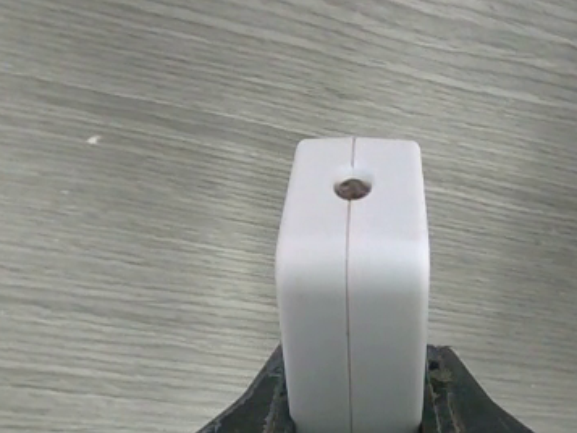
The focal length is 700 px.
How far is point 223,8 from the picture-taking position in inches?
8.43

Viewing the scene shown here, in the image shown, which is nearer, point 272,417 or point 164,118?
point 272,417

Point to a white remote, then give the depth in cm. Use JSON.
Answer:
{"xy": [351, 260], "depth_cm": 8.6}

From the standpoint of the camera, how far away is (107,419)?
0.25 metres

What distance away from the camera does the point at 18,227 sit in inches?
8.92

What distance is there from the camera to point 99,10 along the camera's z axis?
0.694ft

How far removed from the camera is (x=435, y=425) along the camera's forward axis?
9.7 cm

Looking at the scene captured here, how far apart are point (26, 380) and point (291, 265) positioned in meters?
0.18

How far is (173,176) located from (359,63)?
2.68 inches

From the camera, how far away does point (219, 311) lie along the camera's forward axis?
0.790ft

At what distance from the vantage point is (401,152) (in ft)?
0.34

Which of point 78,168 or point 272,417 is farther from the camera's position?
point 78,168

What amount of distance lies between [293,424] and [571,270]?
7.20 inches

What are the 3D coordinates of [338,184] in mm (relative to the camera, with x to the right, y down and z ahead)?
(7, -4, 98)

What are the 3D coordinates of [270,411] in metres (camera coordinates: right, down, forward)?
(-0.002, 0.029, 0.102)

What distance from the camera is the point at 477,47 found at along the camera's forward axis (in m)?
0.22

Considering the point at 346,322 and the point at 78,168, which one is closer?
the point at 346,322

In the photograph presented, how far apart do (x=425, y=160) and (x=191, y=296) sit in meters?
0.09
